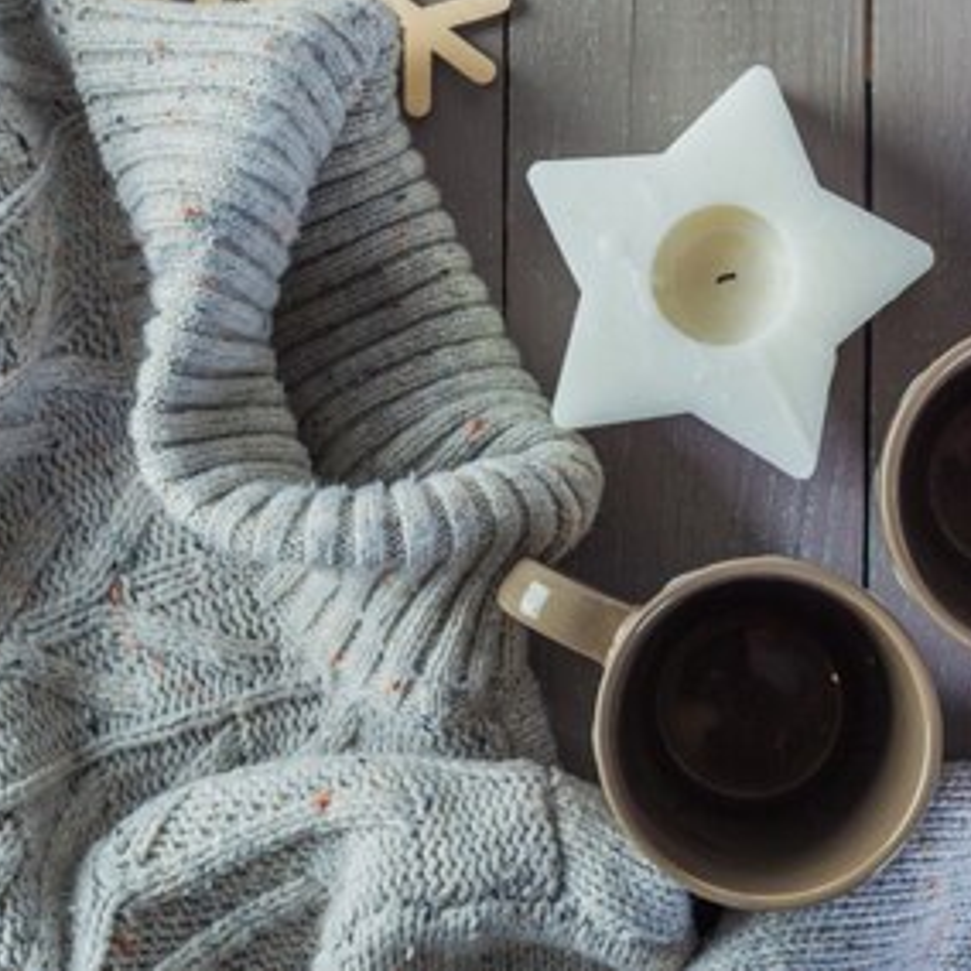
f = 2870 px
<question>Not the length, the width: how wide is the mug rim at (870, 620)? Give it in cm. No need to be exact. Answer in JSON.</question>
<answer>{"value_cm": 9}</answer>
<question>I'd like to know the width of the brown ceramic mug at (750, 723). Give it in cm. No need to be exact. Answer in JSON.</question>
<answer>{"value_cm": 8}</answer>
<question>Tell me the width of the white candle in the real world. Give it in cm. No need to be exact. Answer in JSON.</question>
<answer>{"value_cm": 9}</answer>
<question>How far away from the viewer does the white candle sit? Give it in cm. No need to be exact. Answer in JSON.</question>
<answer>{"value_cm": 77}</answer>
<question>Determine the length of the brown ceramic mug at (750, 723). Give it in cm. No need to be exact. Answer in JSON.</question>
<answer>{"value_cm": 12}</answer>
